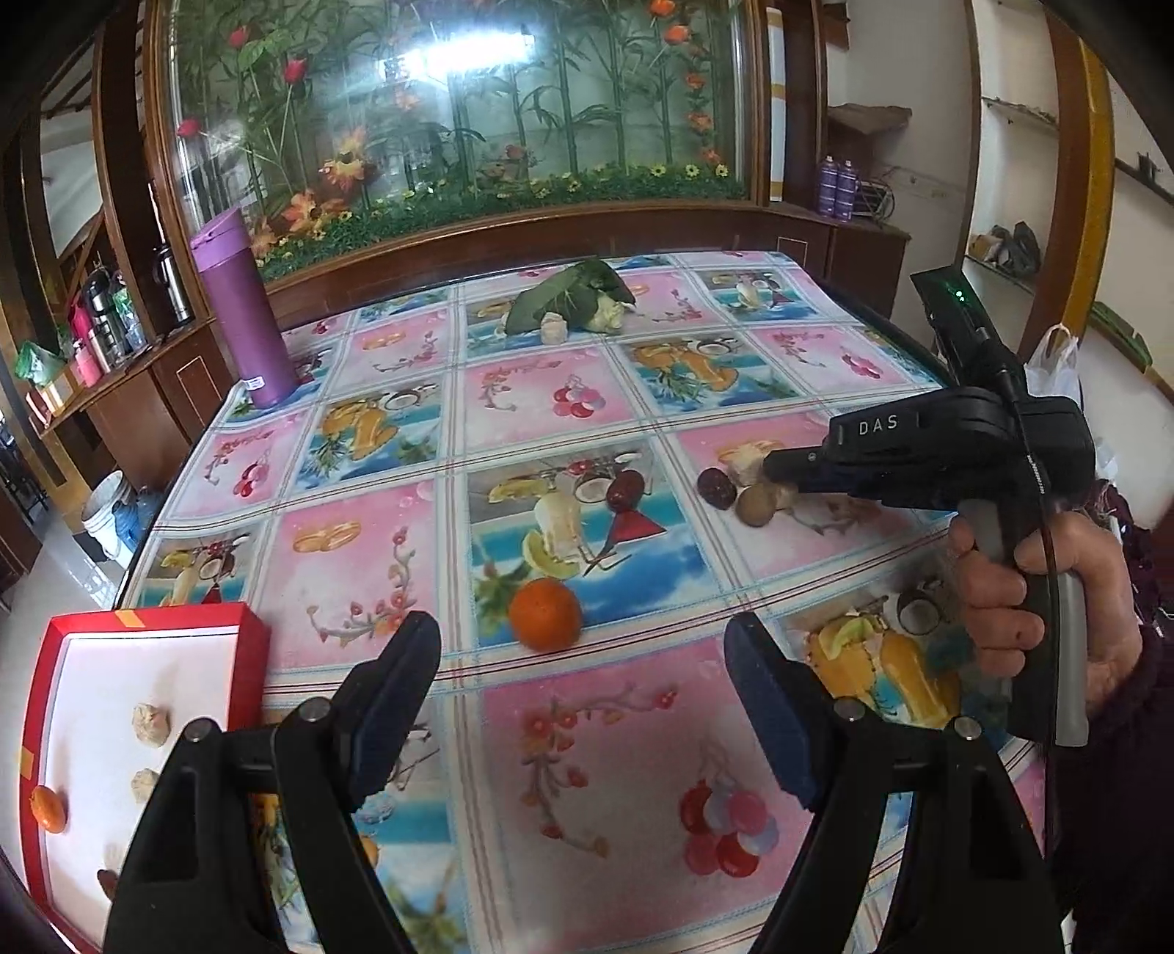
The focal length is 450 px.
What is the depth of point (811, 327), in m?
0.43
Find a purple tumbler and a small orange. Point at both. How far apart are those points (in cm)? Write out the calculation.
Purple tumbler: pixel (271, 369), depth ≈ 37.8 cm
Small orange: pixel (544, 610), depth ≈ 18.6 cm
Difference across the image ≈ 35.8 cm
Depth difference = 37.8 - 18.6 = 19.2 cm
Straight-line distance = sqrt(difference across the image^2 + depth difference^2) = sqrt(35.8^2 + 19.2^2) = 40.6 cm
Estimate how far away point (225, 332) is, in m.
0.33
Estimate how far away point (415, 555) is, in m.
0.25
